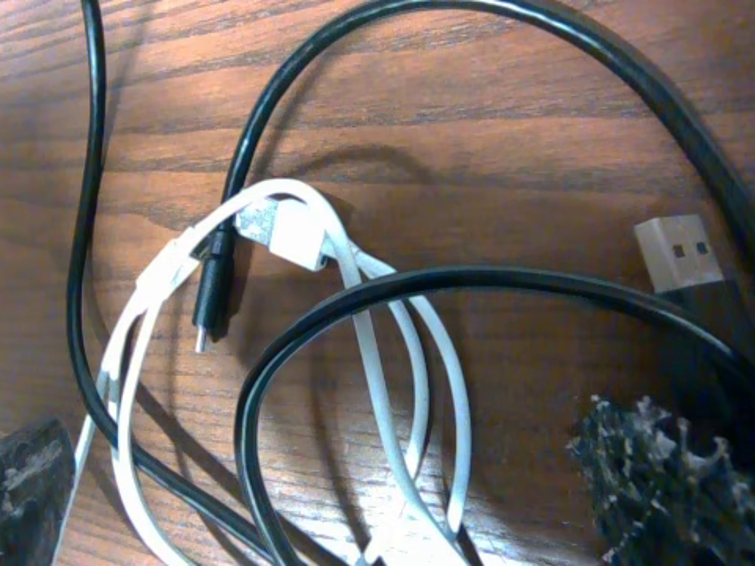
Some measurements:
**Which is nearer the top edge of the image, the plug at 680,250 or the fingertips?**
The plug at 680,250

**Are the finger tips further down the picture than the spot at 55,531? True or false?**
False

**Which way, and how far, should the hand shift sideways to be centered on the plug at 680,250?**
Right 67 millimetres

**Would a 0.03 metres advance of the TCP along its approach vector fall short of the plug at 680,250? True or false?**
False

